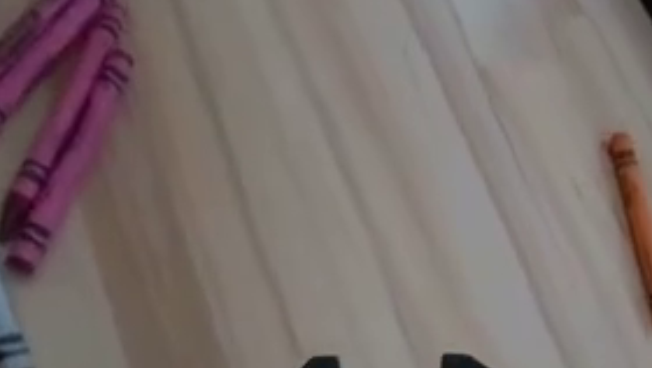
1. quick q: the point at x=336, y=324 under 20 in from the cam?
yes
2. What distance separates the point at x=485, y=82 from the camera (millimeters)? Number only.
310
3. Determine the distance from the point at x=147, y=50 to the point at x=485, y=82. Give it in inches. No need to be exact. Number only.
5
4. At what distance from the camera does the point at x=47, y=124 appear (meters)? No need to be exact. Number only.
0.23
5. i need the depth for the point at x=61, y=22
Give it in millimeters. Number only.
249
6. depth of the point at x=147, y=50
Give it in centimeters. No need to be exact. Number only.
26
